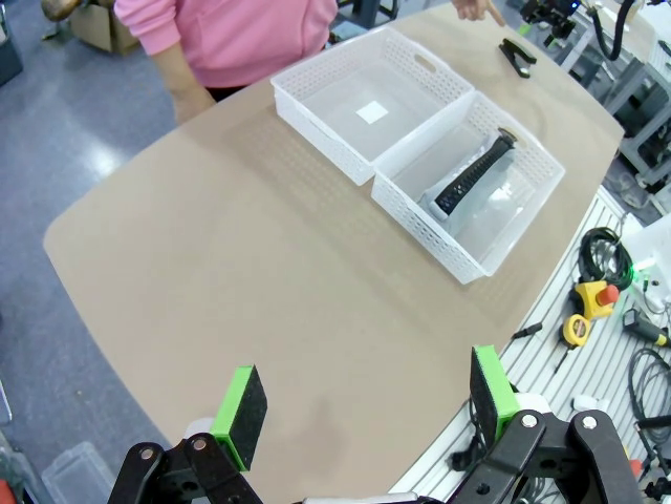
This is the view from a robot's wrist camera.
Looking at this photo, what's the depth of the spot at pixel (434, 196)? It's about 52.5 cm away.
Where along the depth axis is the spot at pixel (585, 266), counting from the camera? 73.8 cm from the camera.
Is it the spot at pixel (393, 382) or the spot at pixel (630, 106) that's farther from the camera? The spot at pixel (630, 106) is more distant.
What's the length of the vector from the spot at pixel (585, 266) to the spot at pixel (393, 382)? I'd say 57.5 cm.
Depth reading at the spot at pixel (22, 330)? Around 117.6 cm.
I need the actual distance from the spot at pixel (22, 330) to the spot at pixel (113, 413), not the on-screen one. Estimated: 56.3 cm.
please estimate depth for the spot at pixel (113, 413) The depth is 114.8 cm.
